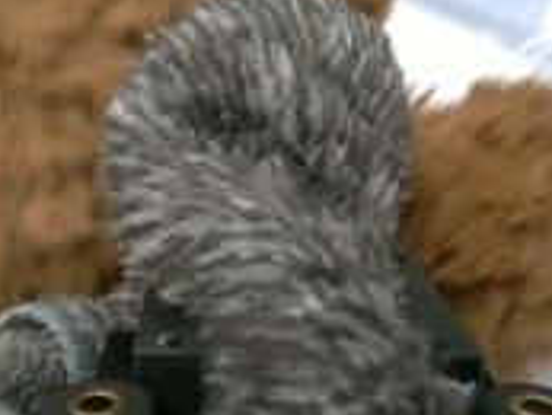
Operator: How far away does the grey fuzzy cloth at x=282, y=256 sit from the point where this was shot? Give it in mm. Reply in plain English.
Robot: 77 mm or so.
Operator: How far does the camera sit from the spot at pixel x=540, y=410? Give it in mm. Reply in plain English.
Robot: Close to 75 mm.
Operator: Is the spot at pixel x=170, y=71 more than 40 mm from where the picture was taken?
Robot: Yes
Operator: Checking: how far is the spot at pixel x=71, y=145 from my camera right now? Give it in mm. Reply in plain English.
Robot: I'd say 149 mm.
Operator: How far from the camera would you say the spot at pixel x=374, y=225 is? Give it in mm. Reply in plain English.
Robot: 90 mm from the camera.
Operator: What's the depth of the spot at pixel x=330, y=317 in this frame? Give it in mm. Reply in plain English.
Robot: Estimated at 72 mm.
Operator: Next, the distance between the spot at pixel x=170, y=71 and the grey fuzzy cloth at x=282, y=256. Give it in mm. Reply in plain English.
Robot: 30 mm
